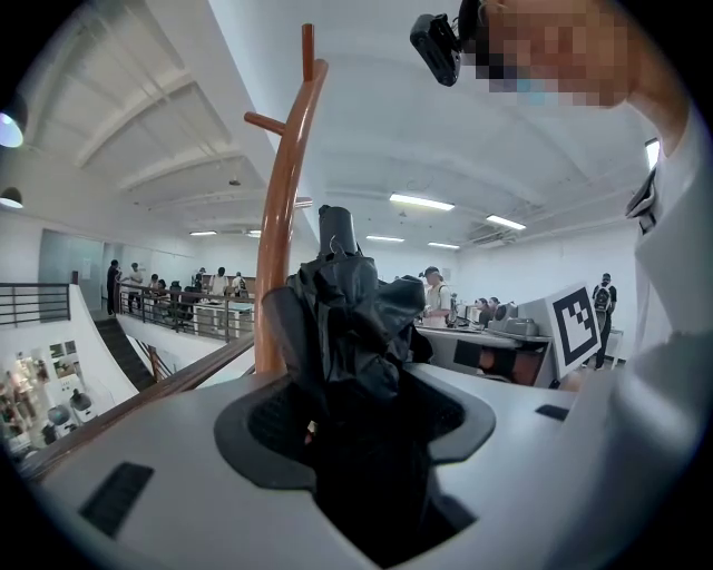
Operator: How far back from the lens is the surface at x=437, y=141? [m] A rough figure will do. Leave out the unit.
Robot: 2.1
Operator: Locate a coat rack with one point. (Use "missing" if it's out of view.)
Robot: x=279, y=222
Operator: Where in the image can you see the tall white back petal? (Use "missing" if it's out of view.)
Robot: missing
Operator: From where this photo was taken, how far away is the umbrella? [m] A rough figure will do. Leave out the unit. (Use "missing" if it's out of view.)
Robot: 0.1
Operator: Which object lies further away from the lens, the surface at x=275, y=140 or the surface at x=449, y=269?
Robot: surface at x=449, y=269
